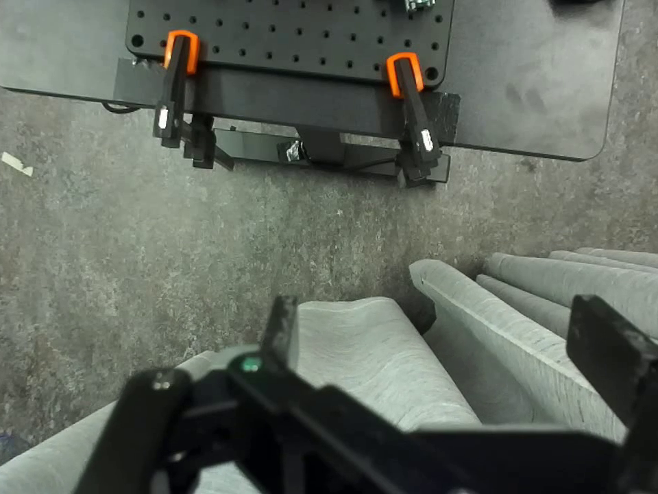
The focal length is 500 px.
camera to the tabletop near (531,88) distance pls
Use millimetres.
It's 484 millimetres away.

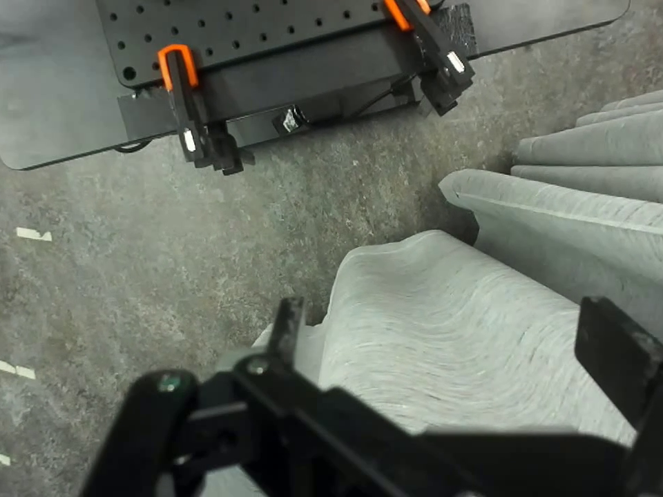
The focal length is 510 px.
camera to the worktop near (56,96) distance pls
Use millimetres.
It's 491 millimetres away.

